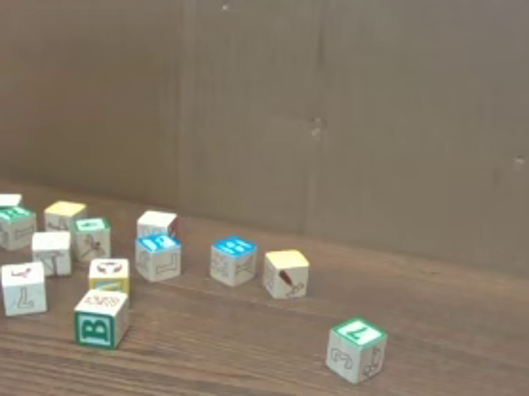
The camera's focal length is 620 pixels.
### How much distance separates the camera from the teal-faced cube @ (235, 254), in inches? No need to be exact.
Approx. 21 in.

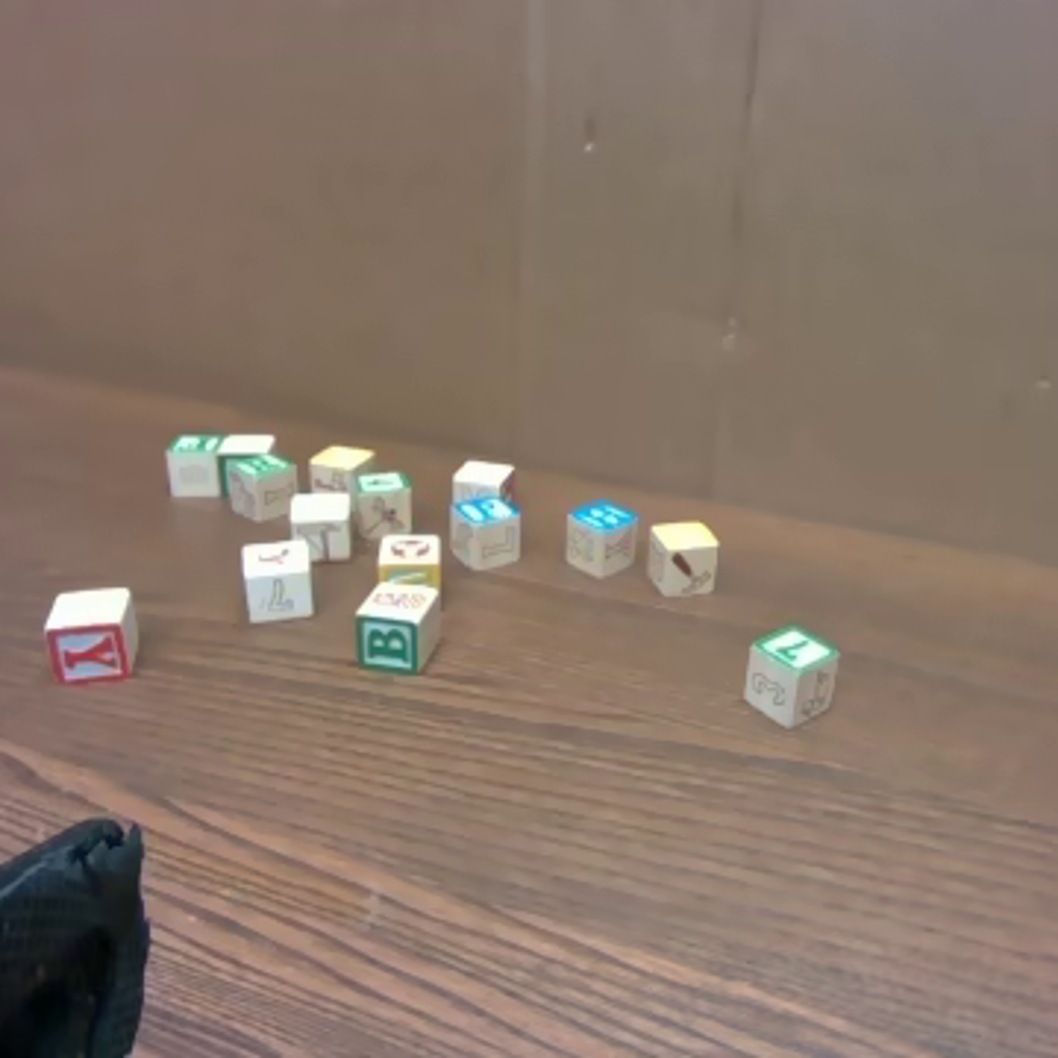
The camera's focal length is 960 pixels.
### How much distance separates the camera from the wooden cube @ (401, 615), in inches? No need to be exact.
Approx. 17 in.

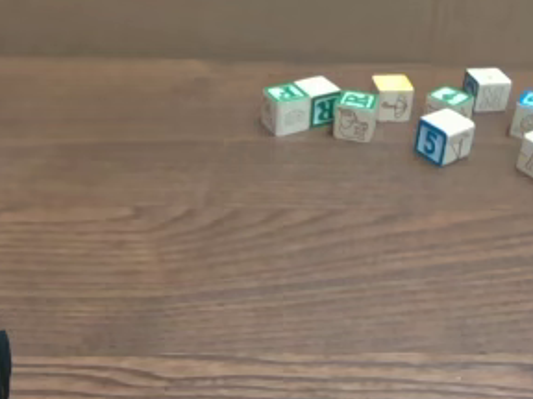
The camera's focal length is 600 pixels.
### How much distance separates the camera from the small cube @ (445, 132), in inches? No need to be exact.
Approx. 18 in.

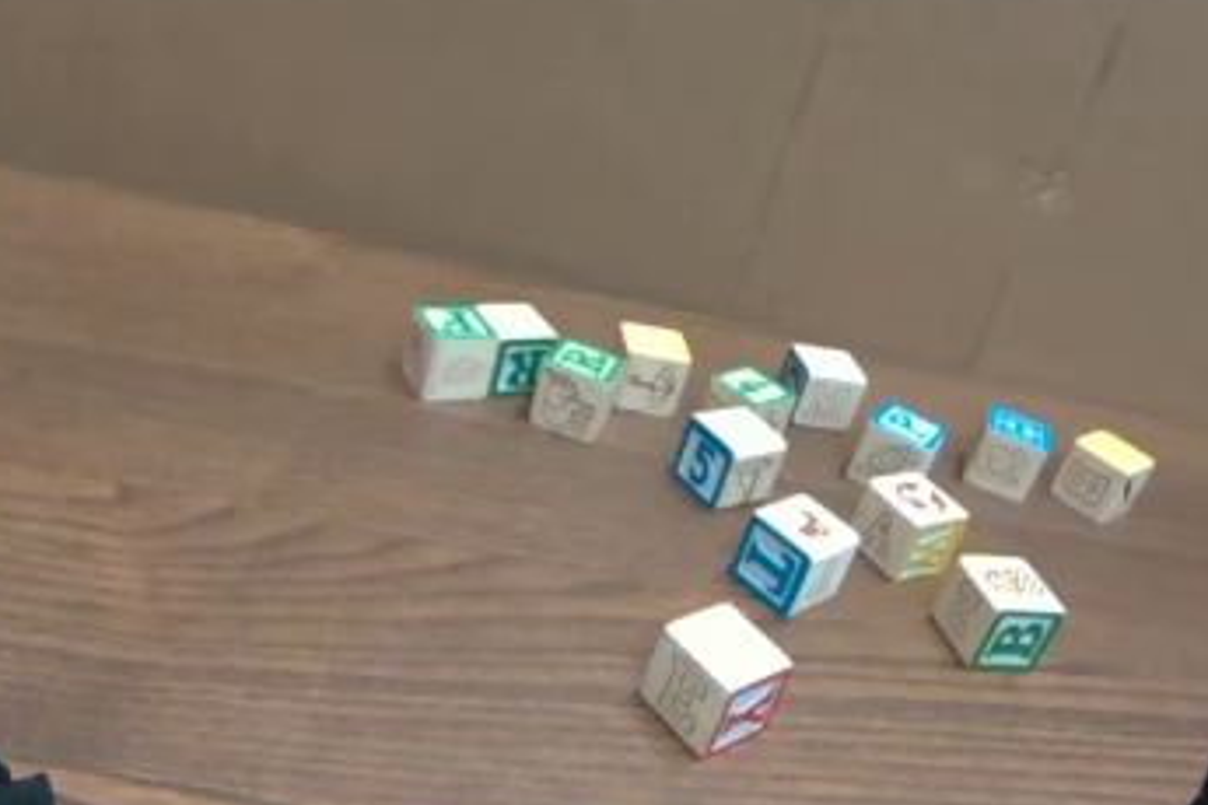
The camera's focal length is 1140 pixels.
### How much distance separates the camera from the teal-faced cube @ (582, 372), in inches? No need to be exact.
Approx. 19 in.

